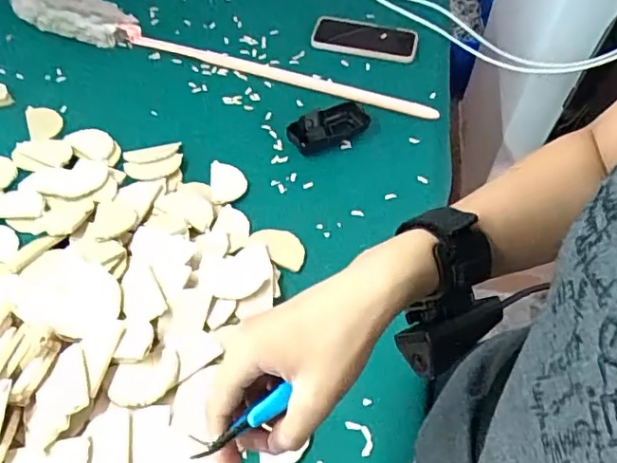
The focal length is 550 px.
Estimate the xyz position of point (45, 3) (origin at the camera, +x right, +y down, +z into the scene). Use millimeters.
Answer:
(-397, -344, 828)

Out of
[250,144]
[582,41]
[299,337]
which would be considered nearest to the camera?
[299,337]

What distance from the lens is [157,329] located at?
1.686 ft

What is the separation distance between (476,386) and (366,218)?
0.997 feet

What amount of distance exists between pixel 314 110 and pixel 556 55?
0.430 meters

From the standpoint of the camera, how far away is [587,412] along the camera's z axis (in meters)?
0.198

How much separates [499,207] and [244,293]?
0.969 feet

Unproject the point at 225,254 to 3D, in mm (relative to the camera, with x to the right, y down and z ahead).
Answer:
(-91, 25, 598)

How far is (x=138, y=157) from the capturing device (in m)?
0.676

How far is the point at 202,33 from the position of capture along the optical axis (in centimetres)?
88.1

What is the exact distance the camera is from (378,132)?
73.6 cm

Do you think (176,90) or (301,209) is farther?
(176,90)

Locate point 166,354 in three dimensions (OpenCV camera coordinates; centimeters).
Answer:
(-13.1, 11.3, 50.8)

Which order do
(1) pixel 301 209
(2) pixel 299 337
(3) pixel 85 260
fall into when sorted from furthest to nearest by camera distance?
1. (1) pixel 301 209
2. (3) pixel 85 260
3. (2) pixel 299 337

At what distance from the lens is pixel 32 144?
69.8 cm

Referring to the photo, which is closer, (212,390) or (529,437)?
(529,437)

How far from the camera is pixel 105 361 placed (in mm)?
492

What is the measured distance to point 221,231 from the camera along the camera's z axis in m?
0.620

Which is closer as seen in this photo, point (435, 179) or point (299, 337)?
point (299, 337)

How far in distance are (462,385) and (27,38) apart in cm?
81.9

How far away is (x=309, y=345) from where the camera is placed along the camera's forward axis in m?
0.285

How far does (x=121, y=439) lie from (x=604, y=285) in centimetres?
40.8

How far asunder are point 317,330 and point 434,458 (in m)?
0.150
